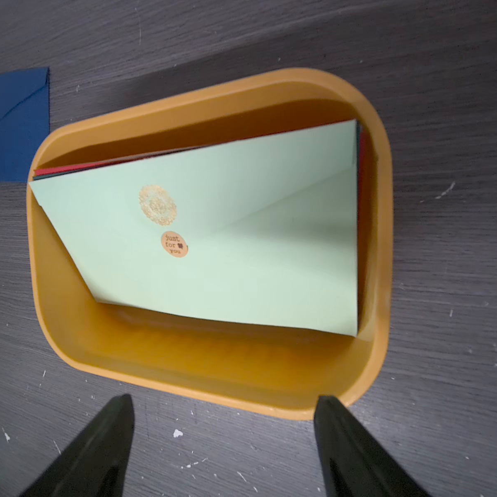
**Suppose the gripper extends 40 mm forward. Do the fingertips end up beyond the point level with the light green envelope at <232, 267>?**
No.

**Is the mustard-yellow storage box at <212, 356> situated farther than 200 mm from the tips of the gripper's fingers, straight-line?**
No.

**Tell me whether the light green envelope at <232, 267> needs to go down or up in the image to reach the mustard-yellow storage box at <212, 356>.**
down

